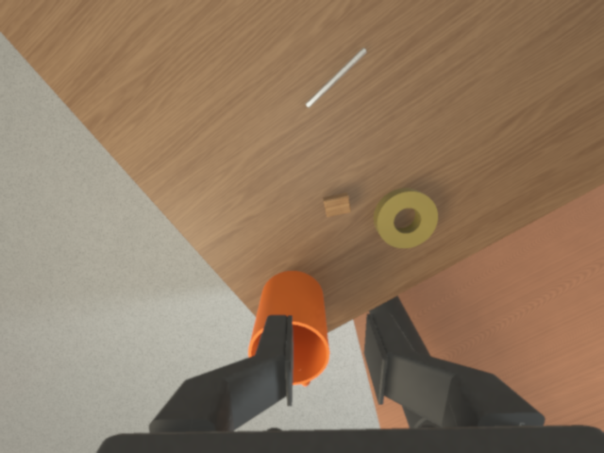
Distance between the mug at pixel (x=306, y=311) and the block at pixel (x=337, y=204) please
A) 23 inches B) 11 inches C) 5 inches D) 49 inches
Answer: C
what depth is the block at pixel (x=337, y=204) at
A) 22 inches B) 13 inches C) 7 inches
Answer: B
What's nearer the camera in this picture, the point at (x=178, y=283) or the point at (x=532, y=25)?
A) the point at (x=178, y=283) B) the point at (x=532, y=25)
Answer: B
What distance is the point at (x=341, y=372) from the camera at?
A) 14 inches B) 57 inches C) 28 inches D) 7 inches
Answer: B
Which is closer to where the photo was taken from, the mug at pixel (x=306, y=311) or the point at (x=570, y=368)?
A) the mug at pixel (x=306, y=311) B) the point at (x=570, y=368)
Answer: A
